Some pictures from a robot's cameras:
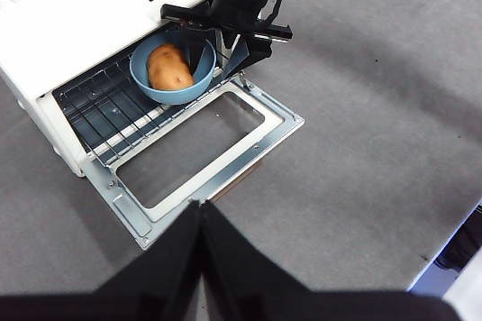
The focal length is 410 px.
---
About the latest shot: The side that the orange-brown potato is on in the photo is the left.
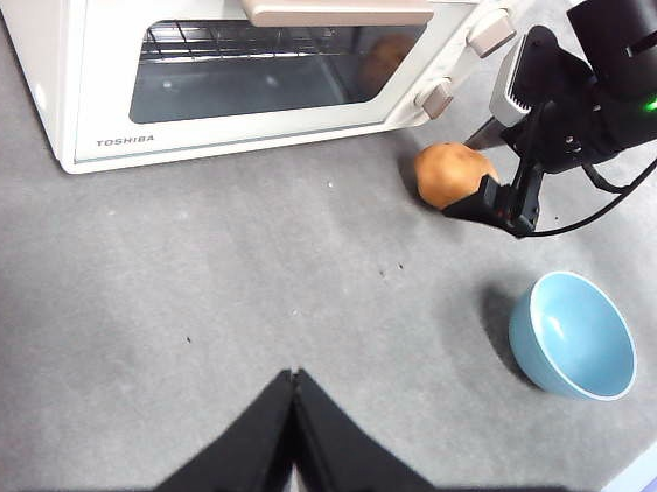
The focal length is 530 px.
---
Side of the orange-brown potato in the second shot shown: right.
